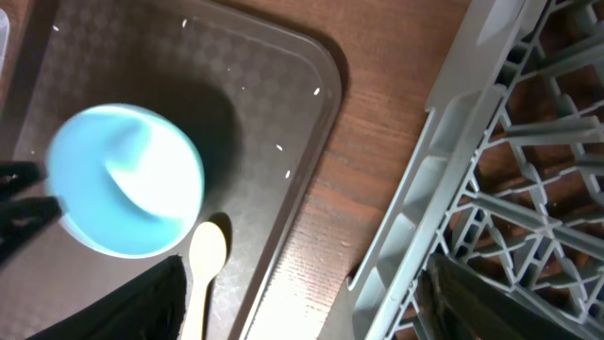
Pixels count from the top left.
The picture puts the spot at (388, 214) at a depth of 22.1 cm.
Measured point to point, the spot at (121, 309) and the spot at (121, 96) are 27.7 cm apart.
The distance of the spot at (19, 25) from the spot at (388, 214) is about 38.5 cm.
